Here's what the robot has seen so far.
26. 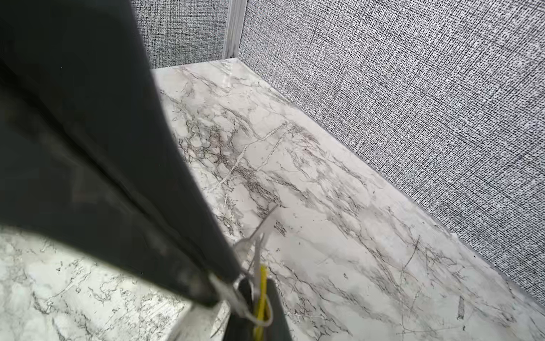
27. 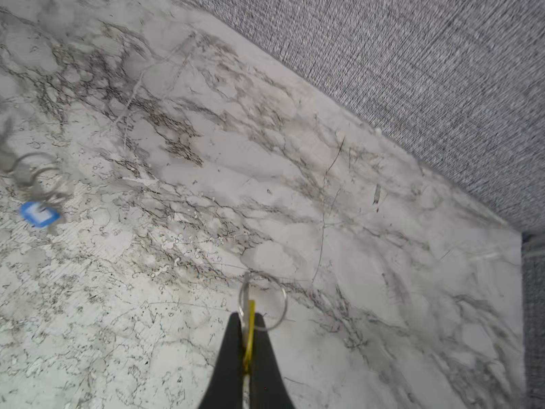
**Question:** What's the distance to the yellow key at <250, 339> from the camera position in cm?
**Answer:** roughly 7.3 centimetres

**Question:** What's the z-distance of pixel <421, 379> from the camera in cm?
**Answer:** roughly 32.8 centimetres

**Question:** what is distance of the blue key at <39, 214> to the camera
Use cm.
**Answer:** roughly 24.9 centimetres

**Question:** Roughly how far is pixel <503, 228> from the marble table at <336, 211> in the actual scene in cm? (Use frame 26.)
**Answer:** roughly 34.0 centimetres

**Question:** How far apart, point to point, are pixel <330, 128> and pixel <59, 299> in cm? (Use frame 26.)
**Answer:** roughly 65.1 centimetres

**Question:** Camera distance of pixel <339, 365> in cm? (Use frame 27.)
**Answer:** roughly 30.0 centimetres

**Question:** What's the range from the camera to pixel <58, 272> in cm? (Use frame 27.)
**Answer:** roughly 23.5 centimetres

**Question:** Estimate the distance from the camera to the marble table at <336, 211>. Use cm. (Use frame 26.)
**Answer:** roughly 49.6 centimetres

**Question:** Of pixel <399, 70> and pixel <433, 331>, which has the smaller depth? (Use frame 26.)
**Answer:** pixel <433, 331>

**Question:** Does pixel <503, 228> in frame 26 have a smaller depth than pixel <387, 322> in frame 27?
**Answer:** no

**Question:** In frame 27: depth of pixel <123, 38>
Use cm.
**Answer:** roughly 39.8 centimetres

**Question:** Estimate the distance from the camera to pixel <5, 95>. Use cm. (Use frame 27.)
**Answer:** roughly 28.8 centimetres

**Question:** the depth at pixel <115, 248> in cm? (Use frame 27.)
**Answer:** roughly 26.4 centimetres

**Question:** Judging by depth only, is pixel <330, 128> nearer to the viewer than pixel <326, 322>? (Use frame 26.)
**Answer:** no

